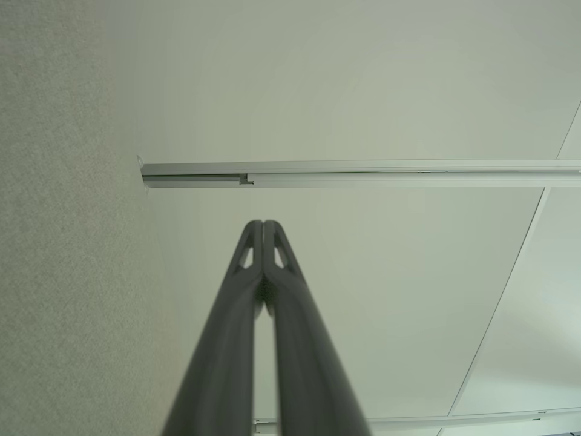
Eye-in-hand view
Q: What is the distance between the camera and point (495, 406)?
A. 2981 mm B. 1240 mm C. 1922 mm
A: B
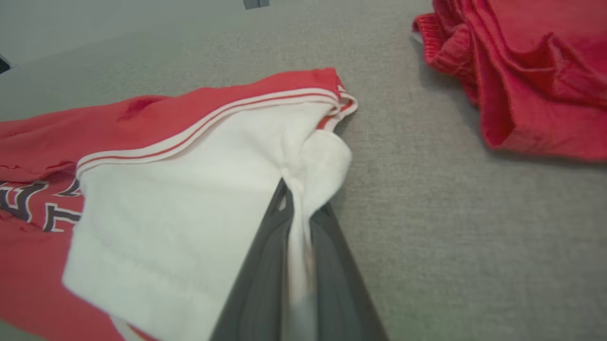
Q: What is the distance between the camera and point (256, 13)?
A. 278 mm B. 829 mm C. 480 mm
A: A
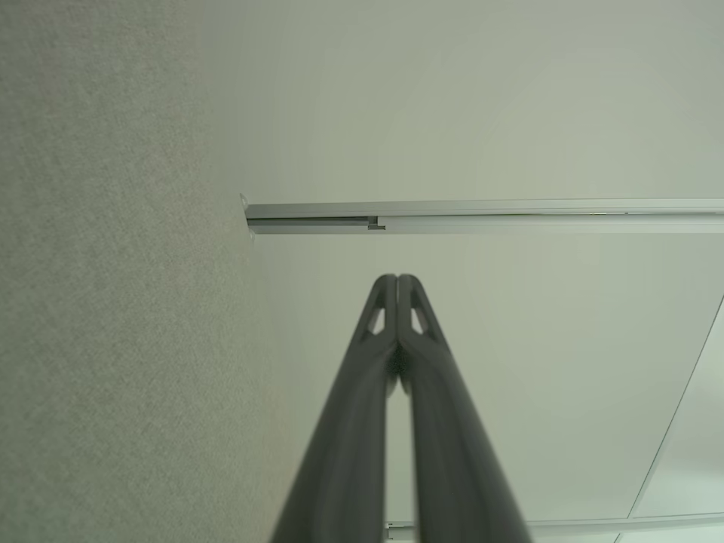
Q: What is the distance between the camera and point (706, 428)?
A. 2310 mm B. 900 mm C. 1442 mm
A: B
